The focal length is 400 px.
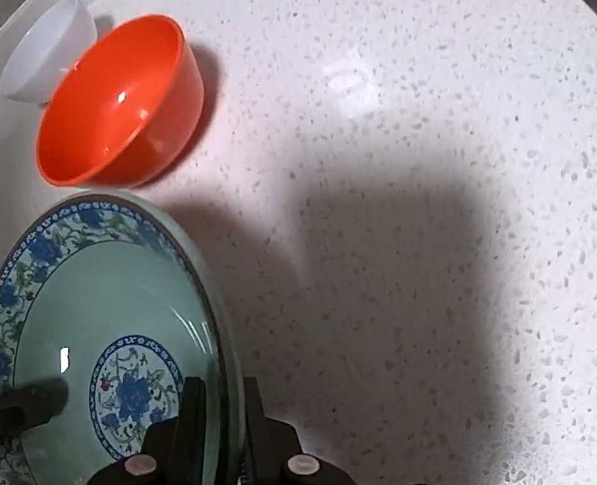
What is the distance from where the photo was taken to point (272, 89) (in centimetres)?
20.2

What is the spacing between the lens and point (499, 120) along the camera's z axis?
0.15 m

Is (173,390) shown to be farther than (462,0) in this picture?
No

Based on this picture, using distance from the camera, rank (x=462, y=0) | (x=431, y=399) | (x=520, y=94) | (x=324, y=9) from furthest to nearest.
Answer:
1. (x=324, y=9)
2. (x=462, y=0)
3. (x=520, y=94)
4. (x=431, y=399)

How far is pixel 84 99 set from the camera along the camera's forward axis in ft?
0.70

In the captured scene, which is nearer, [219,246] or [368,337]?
[368,337]

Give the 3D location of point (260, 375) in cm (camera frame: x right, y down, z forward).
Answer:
(-1.5, 5.6, 15.7)

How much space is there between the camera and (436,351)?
0.448 ft

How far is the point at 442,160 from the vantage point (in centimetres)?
15.8

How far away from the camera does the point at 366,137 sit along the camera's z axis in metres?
0.17

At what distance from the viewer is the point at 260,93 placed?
204mm

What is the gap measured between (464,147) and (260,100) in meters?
0.11

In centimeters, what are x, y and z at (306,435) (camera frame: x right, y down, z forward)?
(0.6, 7.6, 14.3)

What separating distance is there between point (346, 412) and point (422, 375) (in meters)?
0.03

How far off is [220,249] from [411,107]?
0.11 meters

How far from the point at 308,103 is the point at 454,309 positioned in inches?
4.70

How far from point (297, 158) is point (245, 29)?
112mm

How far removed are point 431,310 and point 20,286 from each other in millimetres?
179

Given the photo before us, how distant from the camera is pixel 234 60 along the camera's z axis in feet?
0.72

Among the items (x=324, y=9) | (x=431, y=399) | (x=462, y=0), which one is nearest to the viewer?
(x=431, y=399)

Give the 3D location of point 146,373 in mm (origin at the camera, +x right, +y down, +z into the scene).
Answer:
(-61, 54, 146)

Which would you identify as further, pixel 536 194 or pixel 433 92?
pixel 433 92

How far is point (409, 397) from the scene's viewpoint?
0.442 feet
